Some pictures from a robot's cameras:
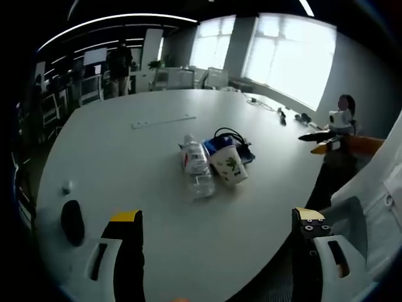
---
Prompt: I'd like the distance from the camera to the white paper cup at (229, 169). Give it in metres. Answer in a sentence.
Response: It's about 0.288 m away.

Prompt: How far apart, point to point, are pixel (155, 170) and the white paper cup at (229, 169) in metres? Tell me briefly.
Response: Close to 0.181 m.

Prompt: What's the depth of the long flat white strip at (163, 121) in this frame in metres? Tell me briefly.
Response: 0.517 m or so.

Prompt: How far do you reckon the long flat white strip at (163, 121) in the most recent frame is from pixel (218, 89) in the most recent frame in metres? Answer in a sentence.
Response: They're about 1.770 m apart.

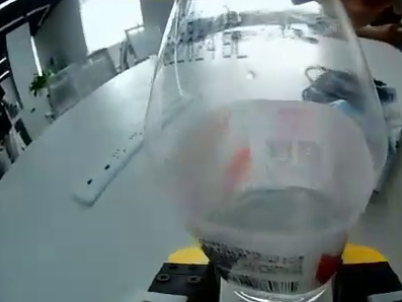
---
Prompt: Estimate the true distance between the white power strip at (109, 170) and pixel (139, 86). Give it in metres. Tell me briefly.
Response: Close to 0.373 m.

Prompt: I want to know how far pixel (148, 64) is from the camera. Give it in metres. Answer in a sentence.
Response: The depth is 0.873 m.

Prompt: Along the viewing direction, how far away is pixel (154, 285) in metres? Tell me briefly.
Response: Around 0.079 m.

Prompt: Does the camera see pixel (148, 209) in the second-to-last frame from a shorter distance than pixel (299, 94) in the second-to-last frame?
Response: yes

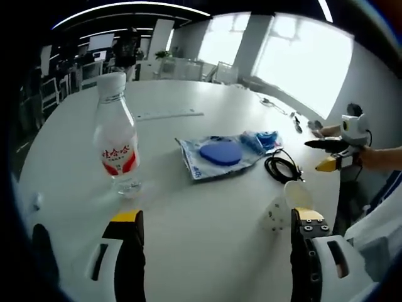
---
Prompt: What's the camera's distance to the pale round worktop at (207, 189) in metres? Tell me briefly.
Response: 0.235 m from the camera.

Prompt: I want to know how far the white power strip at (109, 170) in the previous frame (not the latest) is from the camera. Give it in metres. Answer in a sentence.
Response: I'd estimate 0.279 m.

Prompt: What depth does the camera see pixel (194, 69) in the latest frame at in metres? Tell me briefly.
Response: Looks like 1.736 m.

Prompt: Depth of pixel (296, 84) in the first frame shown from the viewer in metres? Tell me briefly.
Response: Estimated at 1.746 m.

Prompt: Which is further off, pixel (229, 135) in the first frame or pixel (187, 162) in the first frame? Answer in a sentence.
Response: The farther one is pixel (229, 135) in the first frame.

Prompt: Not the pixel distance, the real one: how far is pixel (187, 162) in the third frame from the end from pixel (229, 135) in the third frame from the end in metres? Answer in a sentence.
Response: The distance is about 0.189 m.

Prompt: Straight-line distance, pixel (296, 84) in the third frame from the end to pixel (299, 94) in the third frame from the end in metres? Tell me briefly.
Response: Somewhere around 0.189 m.

